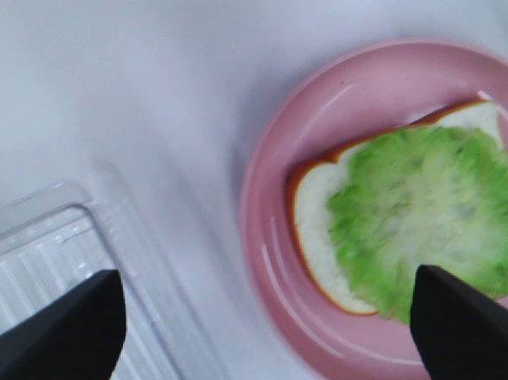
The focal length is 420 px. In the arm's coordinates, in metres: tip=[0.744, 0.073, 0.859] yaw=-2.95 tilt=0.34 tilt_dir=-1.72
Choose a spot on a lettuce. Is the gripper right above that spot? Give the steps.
Lettuce: at (433, 213)
Going straight down, the gripper lands at: (241, 238)
Gap right in the picture ≈ 0.104 m
Gap up in the picture ≈ 0.013 m
Picture right, in the arm's axes = (cos(yaw), sin(yaw)) = (cos(-2.95), sin(-2.95)) = (-0.982, -0.190)
Picture up, in the arm's axes = (-sin(yaw), cos(yaw)) = (0.190, -0.982)
Move = gap right × picture right + gap up × picture up = 0.104 × (-0.982, -0.190) + 0.013 × (0.190, -0.982) = (-0.100, -0.033) m
New position = tip + move = (0.744, 0.073) + (-0.100, -0.033) = (0.644, 0.040) m
Distance to move = √((-0.100)² + (-0.033)²) = 0.105 m
Lined up (within 0.02 m)? 0.105 ≥ 0.02, so no
